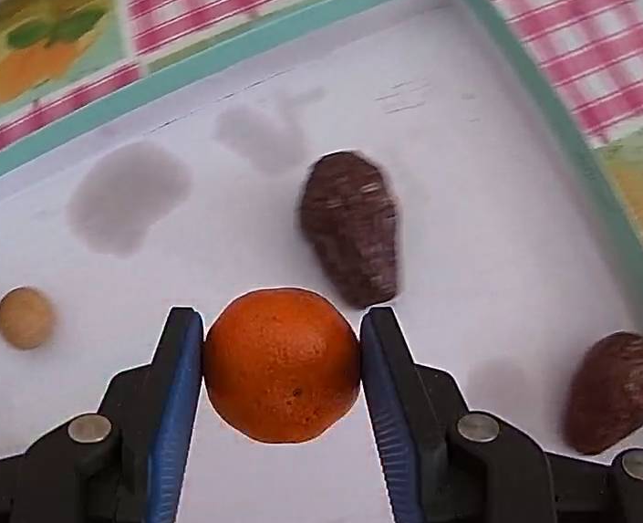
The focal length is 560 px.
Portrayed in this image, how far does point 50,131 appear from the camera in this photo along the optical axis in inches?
8.73

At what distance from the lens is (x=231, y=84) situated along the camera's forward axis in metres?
0.236

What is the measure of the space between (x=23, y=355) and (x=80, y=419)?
172mm

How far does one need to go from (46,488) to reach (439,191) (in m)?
0.183

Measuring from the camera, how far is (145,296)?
22.2 cm

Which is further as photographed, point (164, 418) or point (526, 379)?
point (526, 379)

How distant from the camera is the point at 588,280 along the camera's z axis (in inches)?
7.86

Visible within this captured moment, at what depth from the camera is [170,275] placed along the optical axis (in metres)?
0.223

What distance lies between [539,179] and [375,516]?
14.3 cm

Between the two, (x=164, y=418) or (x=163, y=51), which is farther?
(x=163, y=51)

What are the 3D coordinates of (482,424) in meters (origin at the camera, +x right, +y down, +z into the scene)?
(0.025, 0.026, 0.083)

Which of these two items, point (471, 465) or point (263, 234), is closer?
point (471, 465)

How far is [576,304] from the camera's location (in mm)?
198

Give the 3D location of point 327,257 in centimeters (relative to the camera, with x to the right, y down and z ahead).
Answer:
(0.2, -0.1, 19.5)

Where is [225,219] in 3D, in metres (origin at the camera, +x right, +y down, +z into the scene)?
(-0.039, -0.017, 0.226)

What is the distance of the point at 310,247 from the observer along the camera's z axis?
0.716 feet

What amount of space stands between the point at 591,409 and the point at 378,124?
140 mm

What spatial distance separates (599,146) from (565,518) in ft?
0.615

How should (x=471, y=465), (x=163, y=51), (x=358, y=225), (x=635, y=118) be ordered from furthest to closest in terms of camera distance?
(x=163, y=51) → (x=635, y=118) → (x=358, y=225) → (x=471, y=465)

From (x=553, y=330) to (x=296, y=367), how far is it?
0.125 m

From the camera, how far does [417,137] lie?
22.4 centimetres

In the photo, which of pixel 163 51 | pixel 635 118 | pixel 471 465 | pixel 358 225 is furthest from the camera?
pixel 163 51

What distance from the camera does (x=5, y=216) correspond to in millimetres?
242
